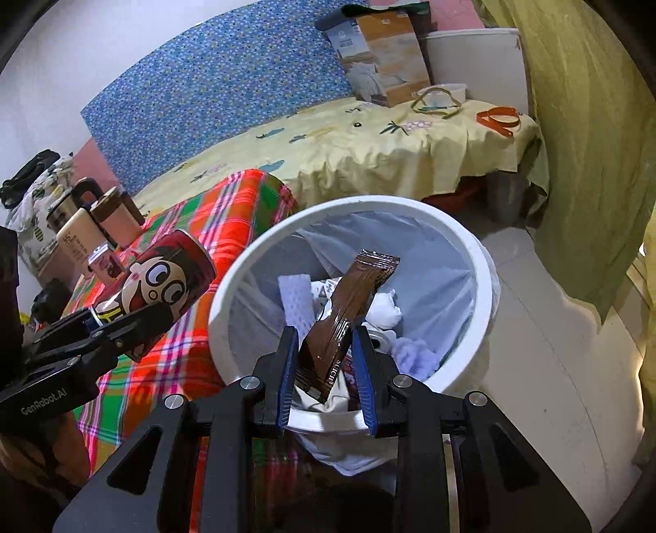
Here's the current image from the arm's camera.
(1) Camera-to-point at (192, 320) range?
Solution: 22.1 centimeters
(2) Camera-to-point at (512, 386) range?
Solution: 46.9 centimeters
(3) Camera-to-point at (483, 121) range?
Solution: 54.3 centimeters
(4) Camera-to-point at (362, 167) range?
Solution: 58.8 centimeters
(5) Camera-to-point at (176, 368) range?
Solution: 18.7 centimeters
